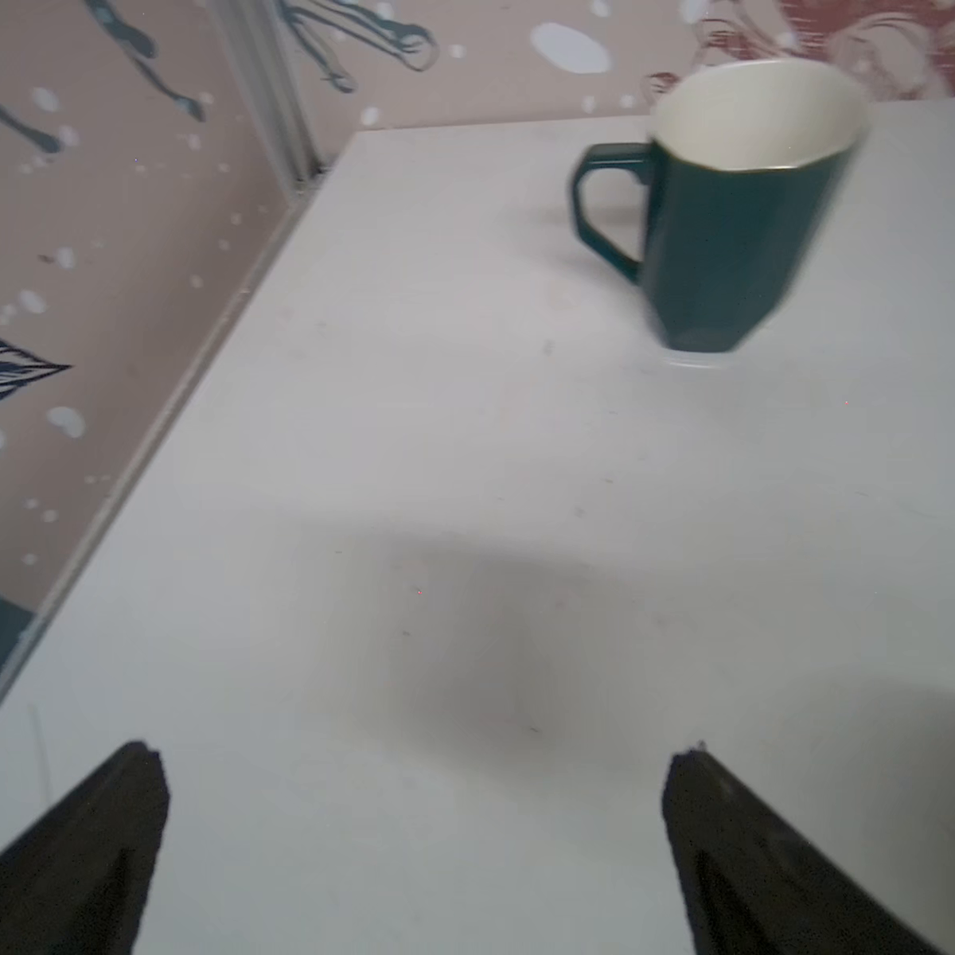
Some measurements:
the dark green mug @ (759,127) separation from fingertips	31 cm
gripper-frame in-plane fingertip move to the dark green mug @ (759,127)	16 cm right, 11 cm up
